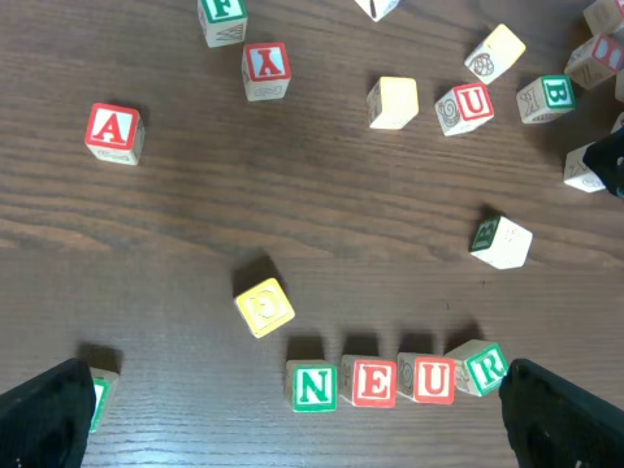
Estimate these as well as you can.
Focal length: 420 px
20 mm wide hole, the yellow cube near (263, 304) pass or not nope
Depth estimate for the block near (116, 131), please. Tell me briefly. Close to 277 mm.
